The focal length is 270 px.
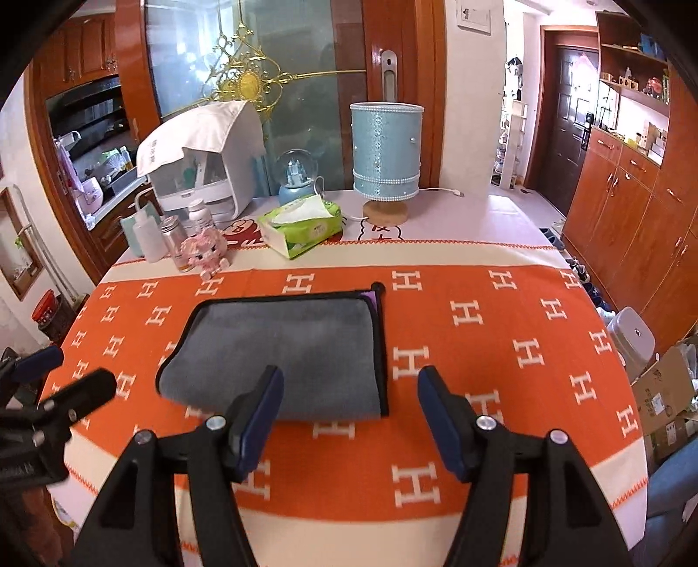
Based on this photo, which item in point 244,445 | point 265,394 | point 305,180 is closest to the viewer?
point 244,445

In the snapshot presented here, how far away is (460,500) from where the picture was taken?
199 millimetres

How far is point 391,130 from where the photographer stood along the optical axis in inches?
15.29

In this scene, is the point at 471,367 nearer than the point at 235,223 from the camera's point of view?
Yes

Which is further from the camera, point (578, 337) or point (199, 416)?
point (578, 337)

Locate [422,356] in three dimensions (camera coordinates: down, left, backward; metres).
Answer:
(0.072, -0.092, -0.326)

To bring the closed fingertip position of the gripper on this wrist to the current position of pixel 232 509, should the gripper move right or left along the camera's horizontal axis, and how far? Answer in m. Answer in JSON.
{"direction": "left", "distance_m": 0.030}

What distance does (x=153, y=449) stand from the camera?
2.24 inches

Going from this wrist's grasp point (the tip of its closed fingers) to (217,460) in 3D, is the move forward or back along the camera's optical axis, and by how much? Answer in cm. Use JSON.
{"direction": "back", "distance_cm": 6.9}

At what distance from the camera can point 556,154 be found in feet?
6.385

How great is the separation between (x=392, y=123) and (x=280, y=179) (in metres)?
0.289

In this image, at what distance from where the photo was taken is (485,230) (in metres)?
0.519

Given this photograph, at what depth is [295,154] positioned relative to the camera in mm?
514

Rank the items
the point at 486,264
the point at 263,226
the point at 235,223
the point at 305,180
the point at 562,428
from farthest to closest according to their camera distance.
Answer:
1. the point at 235,223
2. the point at 305,180
3. the point at 263,226
4. the point at 486,264
5. the point at 562,428

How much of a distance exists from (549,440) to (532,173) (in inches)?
134.81

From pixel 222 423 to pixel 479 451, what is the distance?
0.276 ft

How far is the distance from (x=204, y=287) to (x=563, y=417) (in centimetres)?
60.7

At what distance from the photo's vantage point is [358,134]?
1.392ft

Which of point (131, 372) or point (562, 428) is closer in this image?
point (562, 428)

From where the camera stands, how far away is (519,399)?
26.7cm

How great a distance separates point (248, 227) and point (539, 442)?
25.23 inches

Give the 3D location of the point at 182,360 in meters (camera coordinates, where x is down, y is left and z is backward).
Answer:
(0.084, 0.235, -0.314)

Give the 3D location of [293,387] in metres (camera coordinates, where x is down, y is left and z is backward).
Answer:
(0.100, 0.064, -0.289)

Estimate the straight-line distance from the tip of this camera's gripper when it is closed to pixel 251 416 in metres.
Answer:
0.059

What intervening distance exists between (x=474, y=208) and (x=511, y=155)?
101.34 inches

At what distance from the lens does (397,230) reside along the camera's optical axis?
0.527m

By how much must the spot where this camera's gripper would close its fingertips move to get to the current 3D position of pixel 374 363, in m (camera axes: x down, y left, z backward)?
(0.038, -0.028, -0.175)
